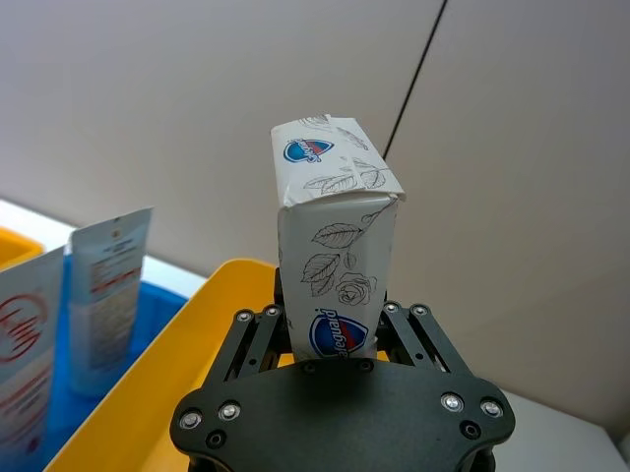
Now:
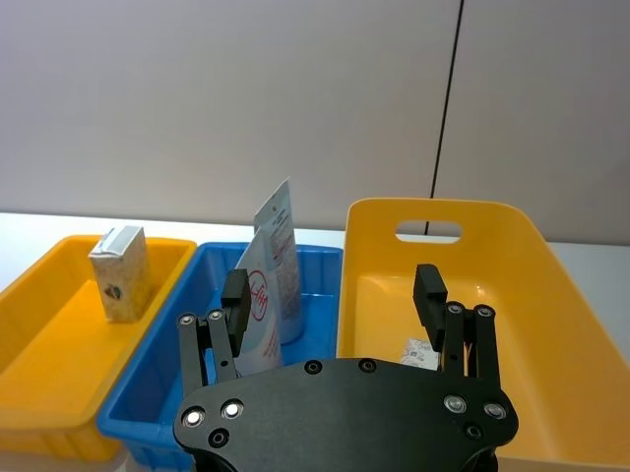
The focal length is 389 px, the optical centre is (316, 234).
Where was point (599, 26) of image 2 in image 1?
[531, 163]
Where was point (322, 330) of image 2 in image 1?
hidden
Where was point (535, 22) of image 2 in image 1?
[475, 138]
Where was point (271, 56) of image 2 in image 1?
[213, 80]
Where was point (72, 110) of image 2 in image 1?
out of view
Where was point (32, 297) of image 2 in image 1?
out of view
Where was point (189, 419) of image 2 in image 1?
on the gripper
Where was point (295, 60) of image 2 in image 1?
[237, 93]
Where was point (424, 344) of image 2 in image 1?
hidden
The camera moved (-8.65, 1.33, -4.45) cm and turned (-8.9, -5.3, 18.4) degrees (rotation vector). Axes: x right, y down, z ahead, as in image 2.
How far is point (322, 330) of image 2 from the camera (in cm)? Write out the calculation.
Match in image 1: hidden, so can't triangulate
Depth ≈ 42.9 cm
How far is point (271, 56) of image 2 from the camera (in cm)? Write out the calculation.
Match in image 1: (213, 80)
Lens distortion: small
With the camera's turn undone = (213, 80) rotated by (8.9, 5.3, -18.4) degrees = (190, 49)
Parallax in x = 190 − 271 = -81 px
Pixels from centre = 190 − 316 = -126 px
Depth = (focal length × move right − pixels from centre × move ahead) / parallax = (389 × (-8.65) − (-126) × (-4.45)) / (-81) = (-3364.85 − 560.7) / (-81) = -3925.55 / (-81) = 48.5 cm
